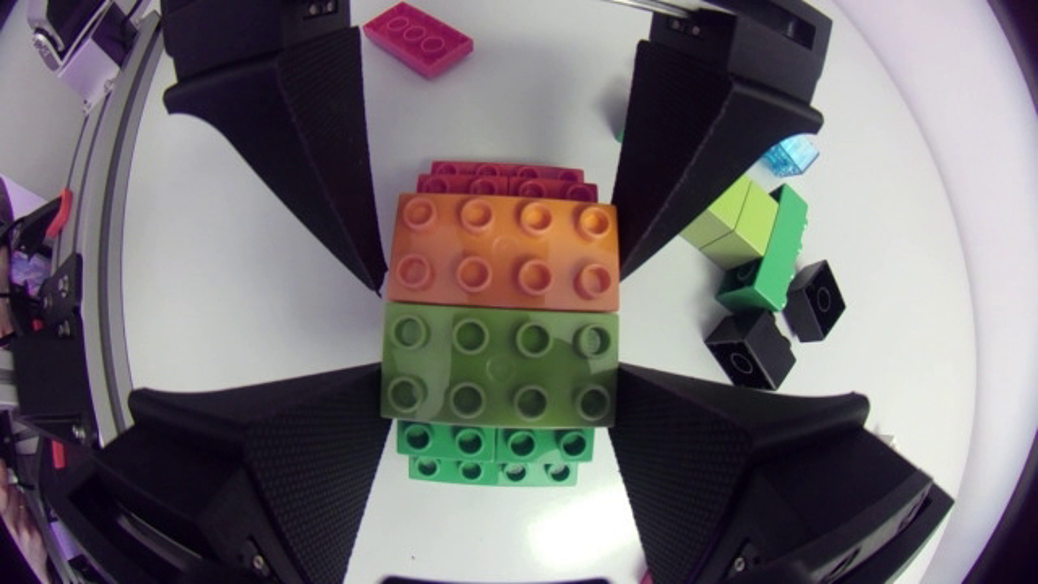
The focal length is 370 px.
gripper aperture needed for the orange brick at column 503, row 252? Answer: 33 mm
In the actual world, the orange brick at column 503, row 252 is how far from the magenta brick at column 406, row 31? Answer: 153 mm
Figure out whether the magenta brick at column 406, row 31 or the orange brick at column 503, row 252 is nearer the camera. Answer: The orange brick
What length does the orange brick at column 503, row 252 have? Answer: 67 mm
